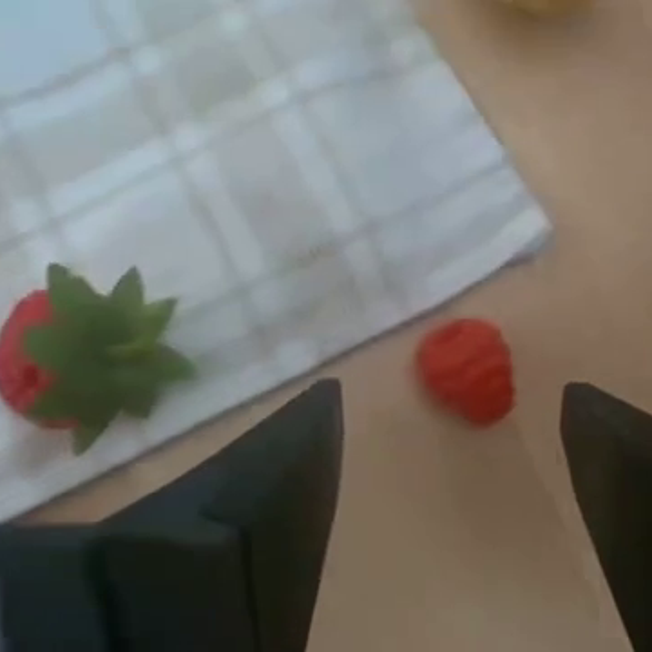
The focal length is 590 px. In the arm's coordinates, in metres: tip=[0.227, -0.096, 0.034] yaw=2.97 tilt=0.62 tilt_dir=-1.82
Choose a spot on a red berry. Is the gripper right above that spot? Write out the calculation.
Red berry: pixel (464, 370)
Where the gripper would land: (424, 441)
Error right in the picture ≈ 0.008 m
Error up in the picture ≈ 0.017 m
Picture right, in the arm's axes = (cos(yaw), sin(yaw)) = (cos(2.97), sin(2.97)) = (-0.985, 0.171)
Picture up, in the arm's axes = (-sin(yaw), cos(yaw)) = (-0.171, -0.985)
Move = error right × picture right + error up × picture up = 0.008 × (-0.985, 0.171) + 0.017 × (-0.171, -0.985) = (-0.011, -0.015) m
Target = tip + move = (0.227, -0.096) + (-0.011, -0.015) = (0.216, -0.111) m
Length of the move = √((-0.011)² + (-0.015)²) = 0.019 m
Lined up (within 0.02 m)? 0.019 < 0.02, so yes
